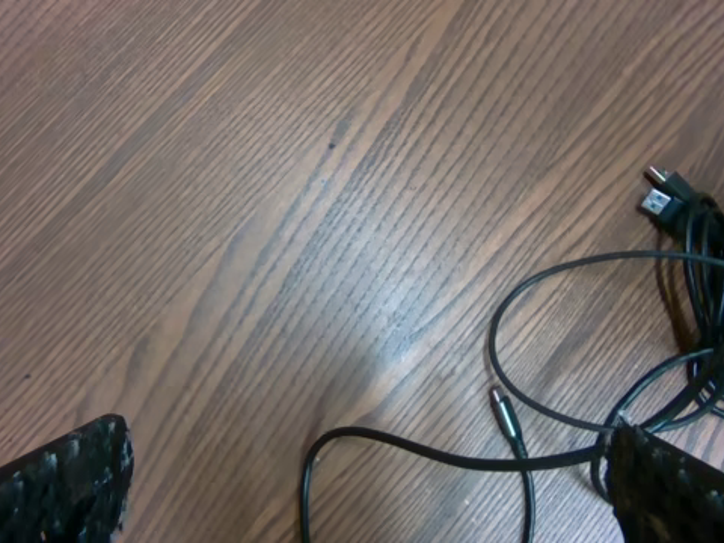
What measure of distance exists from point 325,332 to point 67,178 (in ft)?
0.605

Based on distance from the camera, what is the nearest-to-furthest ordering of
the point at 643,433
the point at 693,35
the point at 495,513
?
the point at 643,433 → the point at 495,513 → the point at 693,35

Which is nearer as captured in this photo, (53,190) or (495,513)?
(495,513)

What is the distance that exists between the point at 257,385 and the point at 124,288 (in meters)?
0.098

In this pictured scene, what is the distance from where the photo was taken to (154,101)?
312 mm

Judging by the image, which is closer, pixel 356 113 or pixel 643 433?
pixel 643 433

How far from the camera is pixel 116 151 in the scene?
30.7cm

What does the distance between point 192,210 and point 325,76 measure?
4.71 inches

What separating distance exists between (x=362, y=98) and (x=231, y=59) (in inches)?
3.48

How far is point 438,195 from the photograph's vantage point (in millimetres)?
303

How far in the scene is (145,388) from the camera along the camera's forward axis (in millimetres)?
284

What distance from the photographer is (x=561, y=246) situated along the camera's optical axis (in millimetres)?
298

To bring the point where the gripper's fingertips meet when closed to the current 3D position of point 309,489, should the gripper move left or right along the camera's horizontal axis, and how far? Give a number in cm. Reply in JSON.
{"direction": "left", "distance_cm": 3.1}

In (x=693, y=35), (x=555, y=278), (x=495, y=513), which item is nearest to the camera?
(x=495, y=513)

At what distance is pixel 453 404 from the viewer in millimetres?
283

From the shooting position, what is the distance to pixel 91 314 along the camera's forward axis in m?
0.291

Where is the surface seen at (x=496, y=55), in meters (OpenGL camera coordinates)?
(0.089, 0.142, -0.319)

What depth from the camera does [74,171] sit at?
305 mm

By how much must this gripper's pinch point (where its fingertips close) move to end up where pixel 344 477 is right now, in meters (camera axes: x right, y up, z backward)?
(-0.012, -0.082, -0.181)

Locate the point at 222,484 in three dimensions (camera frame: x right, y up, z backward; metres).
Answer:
(-0.078, -0.119, -0.275)

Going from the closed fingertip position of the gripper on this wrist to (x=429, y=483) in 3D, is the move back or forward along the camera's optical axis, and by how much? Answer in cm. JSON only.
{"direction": "forward", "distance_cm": 18.1}

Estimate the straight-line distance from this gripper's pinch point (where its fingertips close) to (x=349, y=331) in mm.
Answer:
194

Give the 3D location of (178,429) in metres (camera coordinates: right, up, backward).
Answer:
(-0.103, -0.089, -0.280)

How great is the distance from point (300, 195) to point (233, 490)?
0.175m

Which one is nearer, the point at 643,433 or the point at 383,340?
the point at 643,433

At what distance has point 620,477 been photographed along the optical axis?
0.090 meters

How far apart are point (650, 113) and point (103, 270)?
358 mm
